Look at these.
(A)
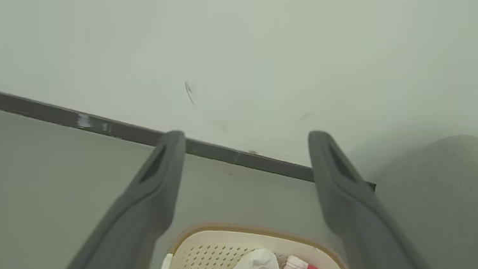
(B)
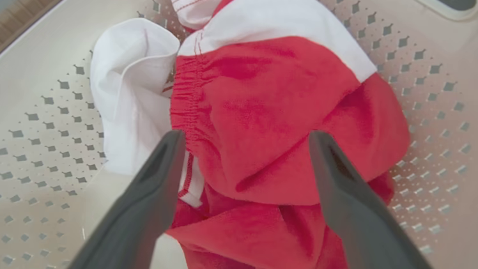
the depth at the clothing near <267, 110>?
It's about 150 millimetres away.
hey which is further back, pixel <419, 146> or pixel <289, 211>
pixel <419, 146>
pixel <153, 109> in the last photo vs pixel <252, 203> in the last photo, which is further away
I think pixel <153, 109> in the last photo.
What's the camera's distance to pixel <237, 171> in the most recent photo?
It's 148 millimetres away.
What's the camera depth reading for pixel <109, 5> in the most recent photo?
172 millimetres or so.
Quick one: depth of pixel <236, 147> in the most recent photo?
148 millimetres from the camera.
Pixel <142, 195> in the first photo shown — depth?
The depth is 83 millimetres.
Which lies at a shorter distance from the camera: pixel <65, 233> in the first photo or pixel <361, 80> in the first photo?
Pixel <65, 233> in the first photo is the nearer one.
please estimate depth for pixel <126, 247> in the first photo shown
71 millimetres from the camera.
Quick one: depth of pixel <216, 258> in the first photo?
Estimated at 519 millimetres.
